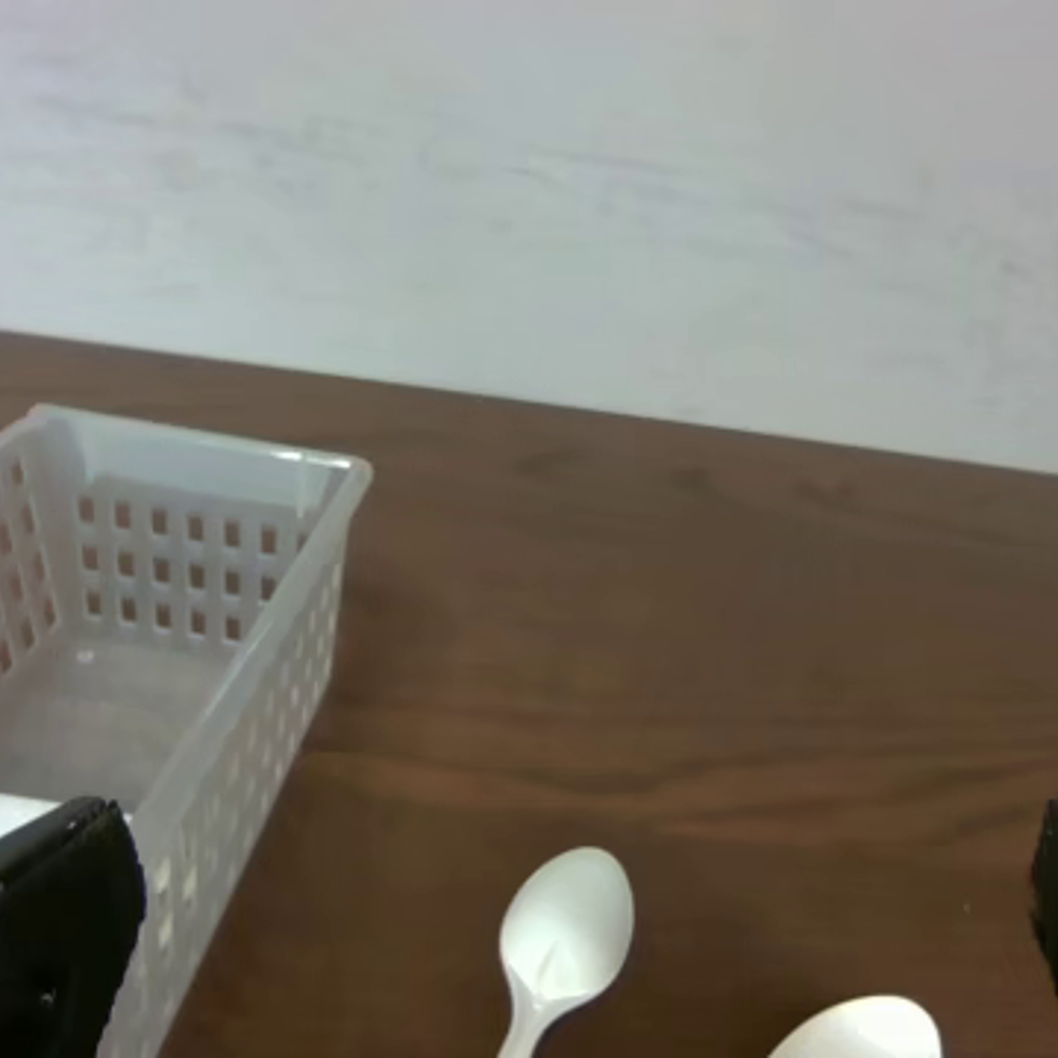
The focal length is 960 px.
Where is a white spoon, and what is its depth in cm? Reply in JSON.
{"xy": [565, 936], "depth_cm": 28.3}
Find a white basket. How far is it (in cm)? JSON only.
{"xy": [51, 642], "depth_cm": 35.6}
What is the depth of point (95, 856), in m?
0.091
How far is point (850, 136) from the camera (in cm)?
54.2
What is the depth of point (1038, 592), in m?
0.507
